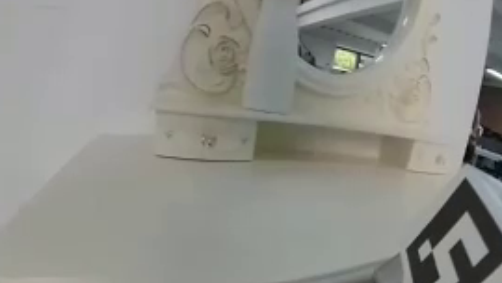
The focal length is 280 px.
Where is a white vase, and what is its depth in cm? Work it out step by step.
Location: (274, 47)
Edge pixels: (251, 42), (295, 47)
Span in pixels = √((295 − 251)² + (47 − 42)²) = 44 px
True span ≈ 8.0 cm
Distance from the camera = focal length × true span / span in pixels = 280 × 8.0 / 44 = 50.9 cm
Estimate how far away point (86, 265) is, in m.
0.190
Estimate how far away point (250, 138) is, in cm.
48.7
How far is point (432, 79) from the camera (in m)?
0.689
